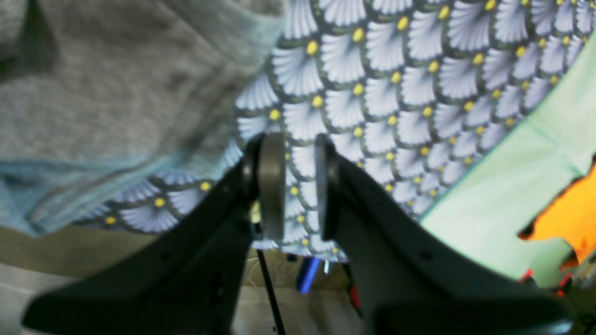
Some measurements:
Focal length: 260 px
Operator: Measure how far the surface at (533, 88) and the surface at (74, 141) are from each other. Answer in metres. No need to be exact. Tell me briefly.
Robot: Straight line: 0.30 m.
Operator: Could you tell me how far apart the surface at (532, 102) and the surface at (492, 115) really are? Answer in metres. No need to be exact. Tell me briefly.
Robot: Roughly 0.04 m in a straight line.
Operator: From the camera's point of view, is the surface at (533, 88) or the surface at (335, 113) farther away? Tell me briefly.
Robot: the surface at (533, 88)
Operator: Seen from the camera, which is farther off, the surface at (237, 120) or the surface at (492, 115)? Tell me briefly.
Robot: The surface at (492, 115).
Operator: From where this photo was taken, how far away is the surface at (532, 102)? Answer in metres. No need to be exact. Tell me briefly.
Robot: Approximately 0.21 m.
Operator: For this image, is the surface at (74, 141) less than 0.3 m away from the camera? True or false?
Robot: True.
